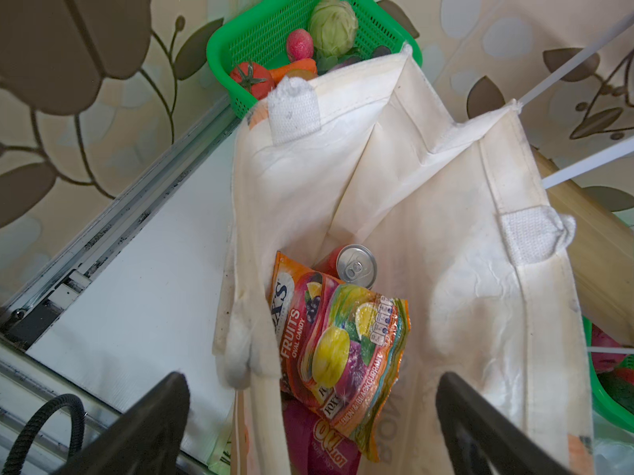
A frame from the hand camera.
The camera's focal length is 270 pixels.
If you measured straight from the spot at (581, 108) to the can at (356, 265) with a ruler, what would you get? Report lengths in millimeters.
Just about 543 millimeters.
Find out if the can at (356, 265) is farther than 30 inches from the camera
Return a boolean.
false
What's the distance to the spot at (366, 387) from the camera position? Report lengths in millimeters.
Roughly 227 millimeters from the viewpoint.
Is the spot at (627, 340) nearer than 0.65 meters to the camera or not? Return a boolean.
true
